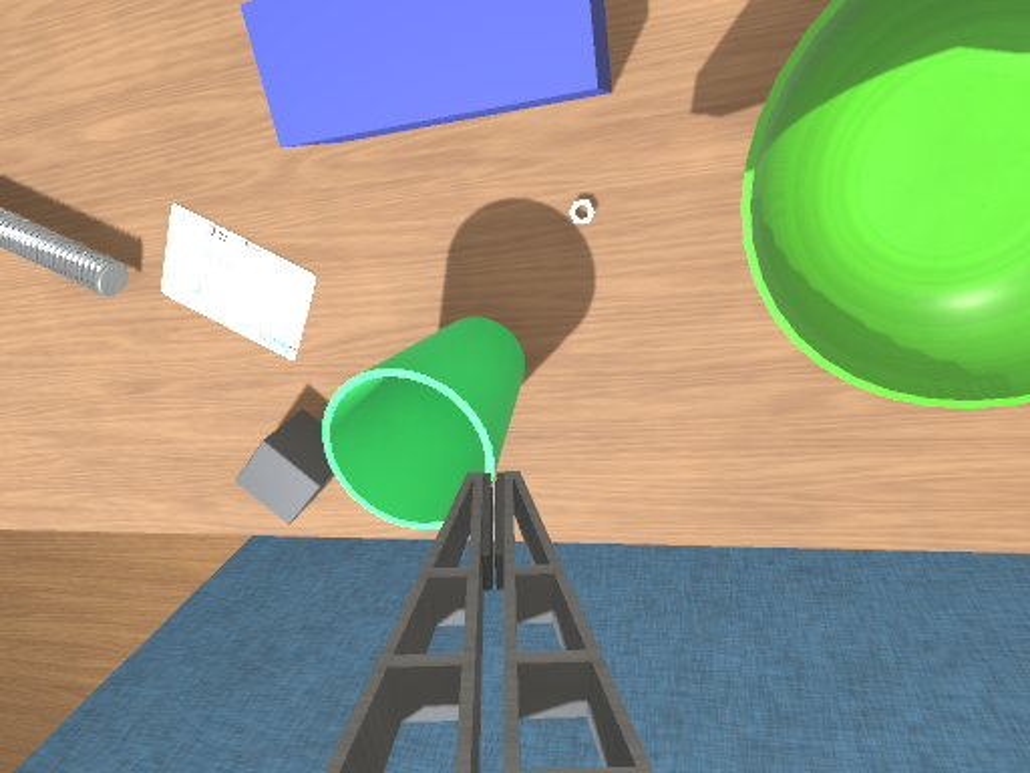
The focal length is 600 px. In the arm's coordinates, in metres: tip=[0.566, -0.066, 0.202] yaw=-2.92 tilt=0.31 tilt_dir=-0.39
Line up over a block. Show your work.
Block: pixel (419, 61)
Going straight down, the gripper lands at: (588, 298)
Error right in the picture ~ -0.055 m
Error up in the picture ~ 0.097 m
Picture right, in the arm's axes = (cos(yaw), sin(yaw)) = (cos(-2.92), sin(-2.92)) = (-0.976, -0.220)
Picture up, in the arm's axes = (-sin(yaw), cos(yaw)) = (0.220, -0.976)
Move = error right * picture right + error up * picture up = -0.055 * (-0.976, -0.220) + 0.097 * (0.220, -0.976) = (0.075, -0.083) m
New position = tip + move = (0.566, -0.066) + (0.075, -0.083) = (0.641, -0.149) m
Length of the move = sqrt(0.075**2 + (-0.083)**2) = 0.112 m
Lined up to begin with (within 0.02 m)? 0.112 >= 0.02, so no
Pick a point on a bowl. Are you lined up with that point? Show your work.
Bowl: pixel (900, 198)
Going straight down, the gripper lands at: (588, 298)
Error right in the picture ~ 0.120 m
Error up in the picture ~ 0.046 m
Picture right, in the arm's axes = (cos(yaw), sin(yaw)) = (cos(-2.92), sin(-2.92)) = (-0.976, -0.220)
Picture up, in the arm's axes = (-sin(yaw), cos(yaw)) = (0.220, -0.976)
Move = error right * picture right + error up * picture up = 0.120 * (-0.976, -0.220) + 0.046 * (0.220, -0.976) = (-0.107, -0.071) m
New position = tip + move = (0.566, -0.066) + (-0.107, -0.071) = (0.459, -0.137) m
Length of the move = sqrt((-0.107)**2 + (-0.071)**2) = 0.128 m
Lined up (within 0.02 m)? 0.128 >= 0.02, so no
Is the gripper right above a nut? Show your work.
Nut: pixel (574, 210)
Going straight down, the gripper lands at: (588, 298)
Error right in the picture ~ -0.006 m
Error up in the picture ~ 0.041 m
Picture right, in the arm's axes = (cos(yaw), sin(yaw)) = (cos(-2.92), sin(-2.92)) = (-0.976, -0.220)
Picture up, in the arm's axes = (-sin(yaw), cos(yaw)) = (0.220, -0.976)
Move = error right * picture right + error up * picture up = -0.006 * (-0.976, -0.220) + 0.041 * (0.220, -0.976) = (0.015, -0.039) m
New position = tip + move = (0.566, -0.066) + (0.015, -0.039) = (0.581, -0.105) m
Length of the move = sqrt(0.015**2 + (-0.039)**2) = 0.042 m
Lined up (within 0.02 m)? 0.042 >= 0.02, so no
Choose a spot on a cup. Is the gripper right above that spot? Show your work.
Cup: pixel (421, 429)
Going straight down, the gripper lands at: (588, 298)
Error right in the picture ~ -0.072 m
Error up in the picture ~ -0.055 m
Picture right, in the arm's axes = (cos(yaw), sin(yaw)) = (cos(-2.92), sin(-2.92)) = (-0.976, -0.220)
Picture up, in the arm's axes = (-sin(yaw), cos(yaw)) = (0.220, -0.976)
Move = error right * picture right + error up * picture up = -0.072 * (-0.976, -0.220) + (-0.055) * (0.220, -0.976) = (0.058, 0.070) m
New position = tip + move = (0.566, -0.066) + (0.058, 0.070) = (0.624, 0.004) m
Length of the move = sqrt(0.058**2 + 0.070**2) = 0.091 m
Lined up (within 0.02 m)? 0.091 >= 0.02, so no
